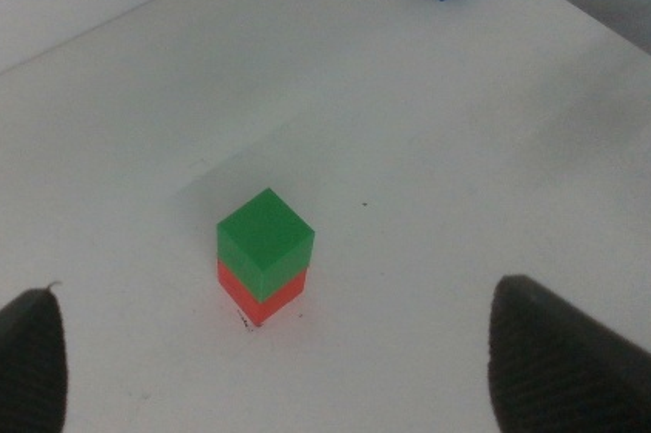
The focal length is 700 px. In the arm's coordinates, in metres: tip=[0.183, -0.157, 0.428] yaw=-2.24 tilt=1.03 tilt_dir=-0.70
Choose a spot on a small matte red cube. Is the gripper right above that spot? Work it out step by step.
Small matte red cube: pixel (256, 312)
Where the gripper would land: below the image
Error right in the image: about 0.006 m
Error up in the image: about 0.179 m
Image right, in the arm's axes = (cos(yaw), sin(yaw)) = (cos(-2.24), sin(-2.24)) = (-0.620, -0.784)
Image up, in the arm's axes = (-sin(yaw), cos(yaw)) = (0.784, -0.620)
Move = error right * image right + error up * image up = 0.006 * (-0.620, -0.784) + 0.179 * (0.784, -0.620) = (0.137, -0.116) m
New position = tip + move = (0.183, -0.157) + (0.137, -0.116) = (0.320, -0.273) m
Length of the move = sqrt(0.137^2 + (-0.116)^2) = 0.180 m
Lined up (within 0.02 m)? 0.180 >= 0.02, so no
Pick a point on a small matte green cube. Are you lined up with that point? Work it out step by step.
Small matte green cube: pixel (267, 233)
Where the gripper would land: below the image
Error right in the image: about 0.014 m
Error up in the image: about 0.202 m
Image right, in the arm's axes = (cos(yaw), sin(yaw)) = (cos(-2.24), sin(-2.24)) = (-0.620, -0.784)
Image up, in the arm's axes = (-sin(yaw), cos(yaw)) = (0.784, -0.620)
Move = error right * image right + error up * image up = 0.014 * (-0.620, -0.784) + 0.202 * (0.784, -0.620) = (0.150, -0.136) m
New position = tip + move = (0.183, -0.157) + (0.150, -0.136) = (0.333, -0.293) m
Length of the move = sqrt(0.150^2 + (-0.136)^2) = 0.202 m
Lined up (within 0.02 m)? 0.202 >= 0.02, so no
